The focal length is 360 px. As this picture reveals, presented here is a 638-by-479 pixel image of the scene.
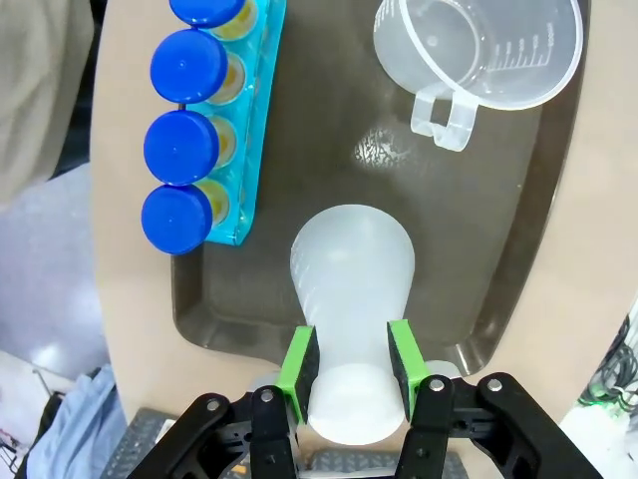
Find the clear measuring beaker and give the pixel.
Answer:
(478, 45)

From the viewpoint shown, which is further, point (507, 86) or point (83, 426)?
point (83, 426)

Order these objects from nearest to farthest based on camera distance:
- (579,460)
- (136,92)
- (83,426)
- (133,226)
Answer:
(579,460) → (136,92) → (133,226) → (83,426)

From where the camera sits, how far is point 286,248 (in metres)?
0.289

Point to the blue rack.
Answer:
[257, 120]

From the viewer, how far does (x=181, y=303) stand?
28.5cm

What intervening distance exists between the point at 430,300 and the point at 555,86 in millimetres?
214

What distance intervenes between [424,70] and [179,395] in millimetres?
389

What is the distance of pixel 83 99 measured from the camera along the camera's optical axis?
322 mm

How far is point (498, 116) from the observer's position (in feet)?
0.805

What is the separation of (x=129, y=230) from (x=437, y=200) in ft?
0.856

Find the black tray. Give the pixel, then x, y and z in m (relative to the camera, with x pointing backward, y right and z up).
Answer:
[319,150], at (-0.259, -0.002, 0.069)

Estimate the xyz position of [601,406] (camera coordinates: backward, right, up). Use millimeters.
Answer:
(-519, 565, -326)

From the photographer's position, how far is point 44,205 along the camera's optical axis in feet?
4.039

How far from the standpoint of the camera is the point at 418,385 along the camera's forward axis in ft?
0.351

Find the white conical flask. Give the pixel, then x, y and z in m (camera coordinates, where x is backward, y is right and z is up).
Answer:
[351,263], at (-0.188, 0.015, -0.010)

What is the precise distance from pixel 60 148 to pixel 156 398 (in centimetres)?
31.0

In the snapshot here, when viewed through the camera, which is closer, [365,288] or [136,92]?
[365,288]

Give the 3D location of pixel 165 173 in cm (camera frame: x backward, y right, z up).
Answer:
(-15.0, -7.0, 3.2)

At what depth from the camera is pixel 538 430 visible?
0.074 meters

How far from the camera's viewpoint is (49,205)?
4.045 feet
